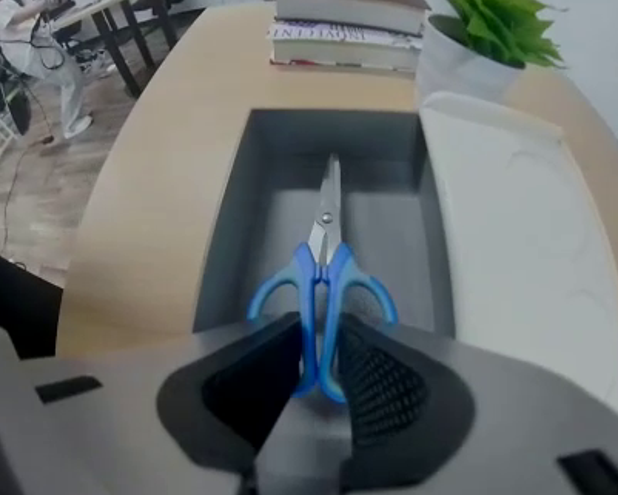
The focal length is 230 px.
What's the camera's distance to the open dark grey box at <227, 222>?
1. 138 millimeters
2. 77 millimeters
1
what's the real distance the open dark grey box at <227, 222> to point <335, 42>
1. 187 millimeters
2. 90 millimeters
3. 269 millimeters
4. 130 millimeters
3
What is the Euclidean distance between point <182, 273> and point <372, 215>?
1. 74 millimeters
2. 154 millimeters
2
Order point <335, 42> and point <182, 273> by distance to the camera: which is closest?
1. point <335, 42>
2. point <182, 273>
2
